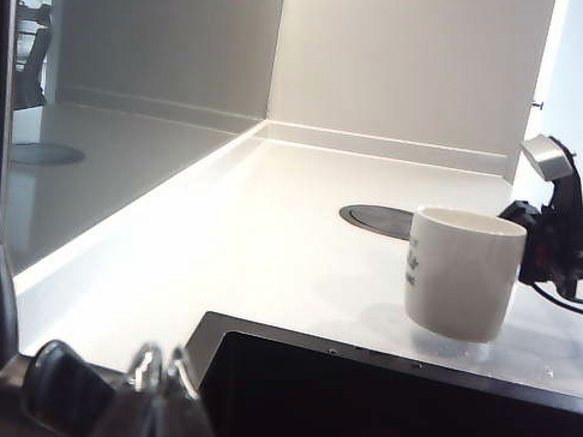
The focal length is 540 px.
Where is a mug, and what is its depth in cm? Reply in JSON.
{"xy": [464, 256], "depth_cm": 43.9}
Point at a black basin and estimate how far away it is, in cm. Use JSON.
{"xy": [272, 382], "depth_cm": 45.2}
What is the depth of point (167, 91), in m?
0.696
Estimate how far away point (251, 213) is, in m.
0.810
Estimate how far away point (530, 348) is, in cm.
49.2
